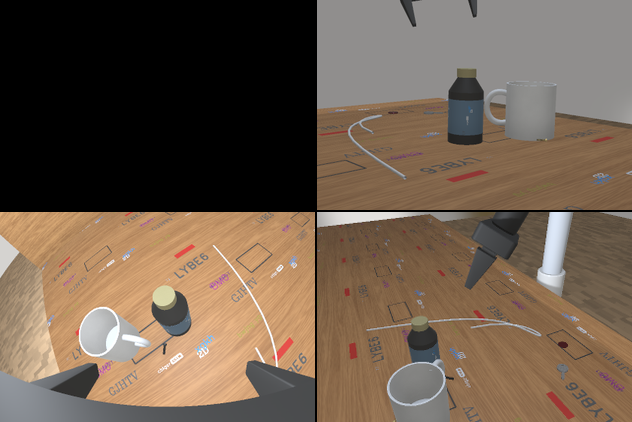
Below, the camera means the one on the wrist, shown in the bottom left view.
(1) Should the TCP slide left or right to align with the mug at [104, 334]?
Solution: Left.
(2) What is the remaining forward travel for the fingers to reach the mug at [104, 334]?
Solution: 215 mm.
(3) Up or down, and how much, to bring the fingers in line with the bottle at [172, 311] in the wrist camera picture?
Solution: Up by 26 mm.
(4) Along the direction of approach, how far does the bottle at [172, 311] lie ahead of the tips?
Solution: 122 mm.
